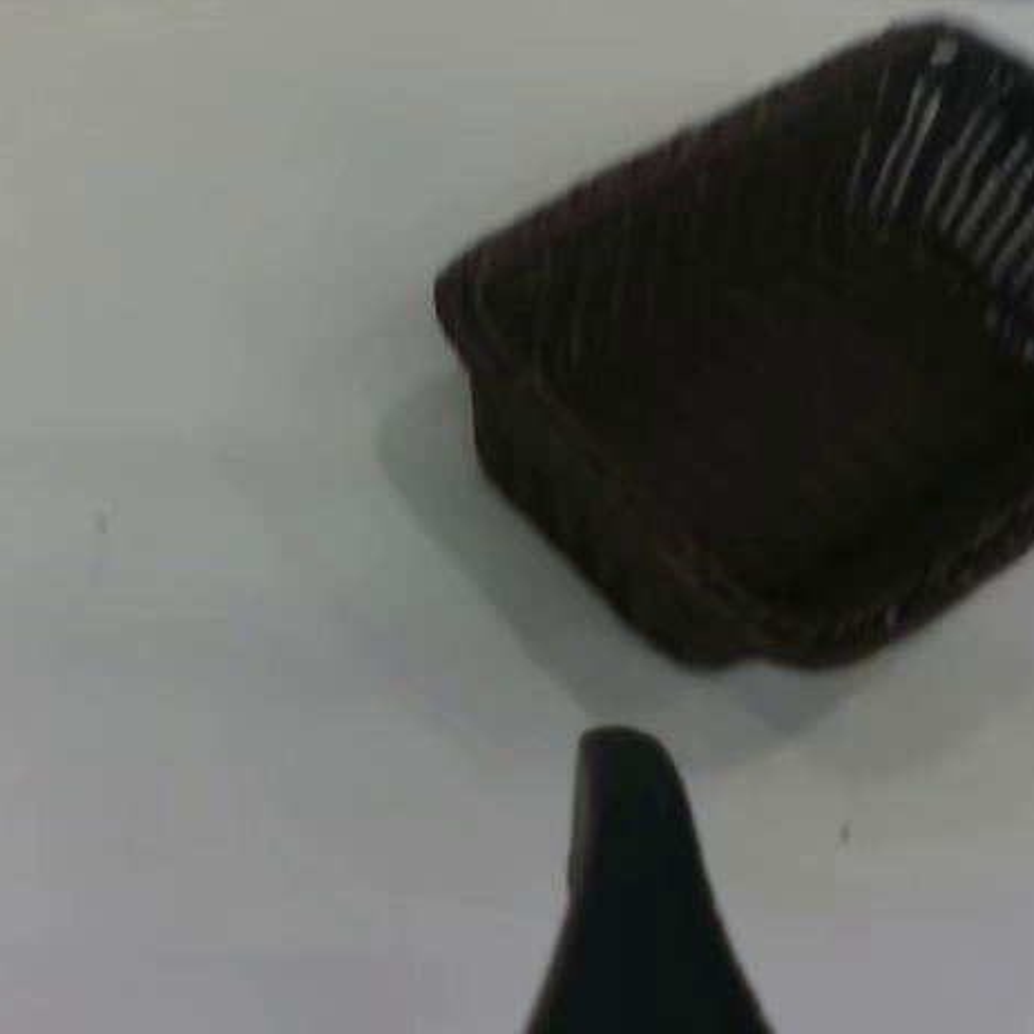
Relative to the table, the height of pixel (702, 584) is 4 inches.
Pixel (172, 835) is 0 inches above the table.
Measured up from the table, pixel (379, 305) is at 0 inches.
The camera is 18 inches above the table.
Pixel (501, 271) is 4 inches above the table.
